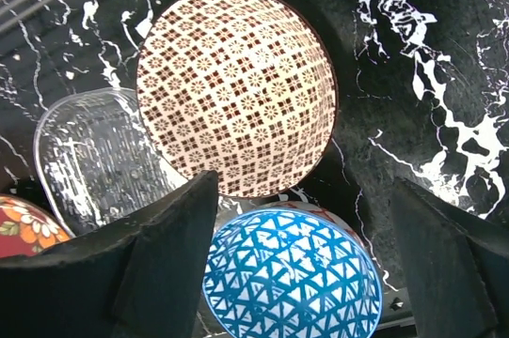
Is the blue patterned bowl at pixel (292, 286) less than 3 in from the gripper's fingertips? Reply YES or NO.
NO

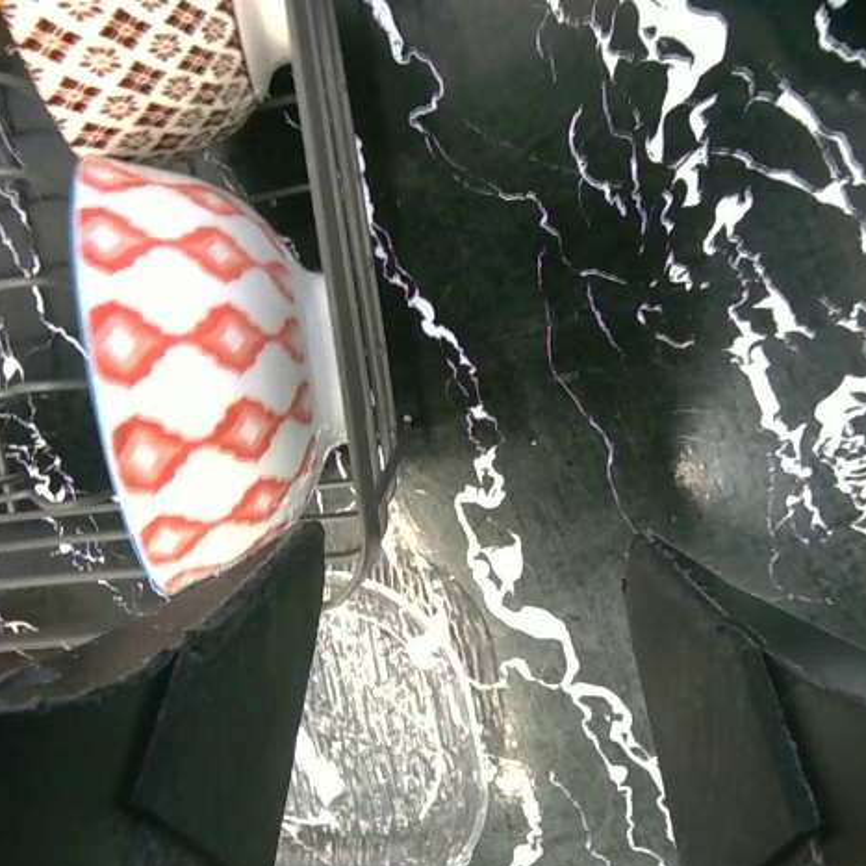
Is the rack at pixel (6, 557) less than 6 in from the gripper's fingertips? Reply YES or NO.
NO

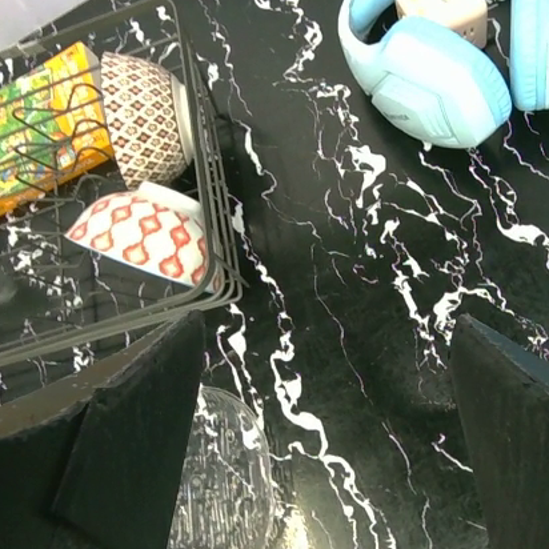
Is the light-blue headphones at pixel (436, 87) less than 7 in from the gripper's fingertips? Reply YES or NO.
NO

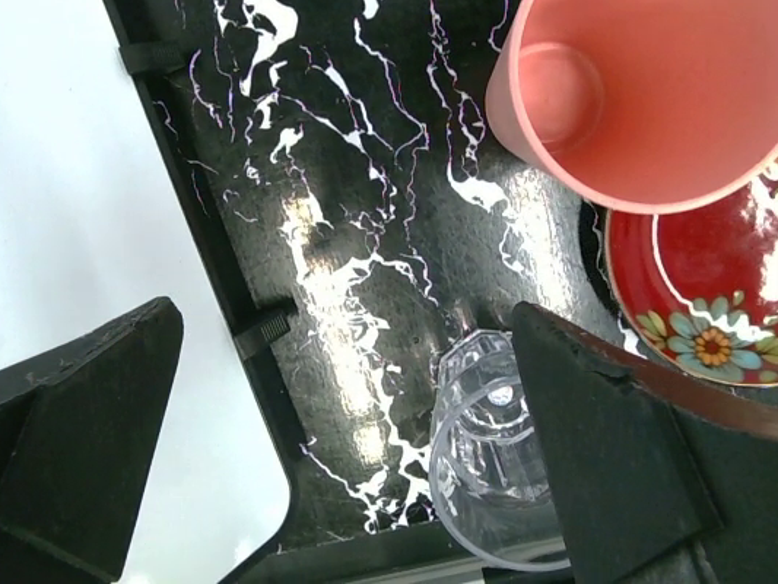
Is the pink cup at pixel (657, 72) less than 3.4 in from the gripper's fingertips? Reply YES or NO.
NO

